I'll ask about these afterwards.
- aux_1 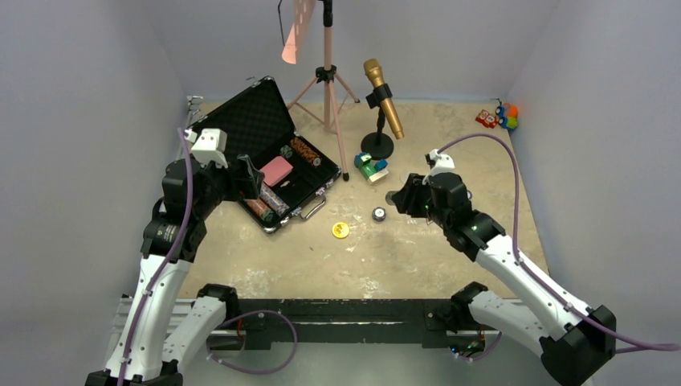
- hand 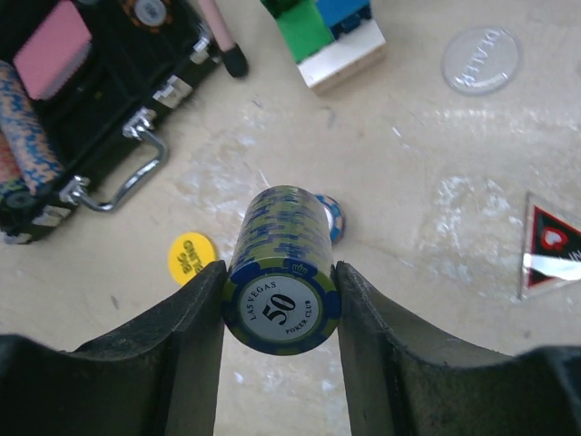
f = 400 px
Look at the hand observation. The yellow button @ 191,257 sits 352 mm from the camera.
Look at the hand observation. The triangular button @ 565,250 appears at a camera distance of 253 mm.
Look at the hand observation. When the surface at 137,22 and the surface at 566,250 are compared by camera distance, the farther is the surface at 137,22.
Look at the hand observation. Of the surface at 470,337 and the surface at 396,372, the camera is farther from the surface at 470,337.
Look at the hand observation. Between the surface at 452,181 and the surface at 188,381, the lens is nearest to the surface at 188,381.
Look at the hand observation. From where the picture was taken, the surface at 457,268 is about 276 mm away.
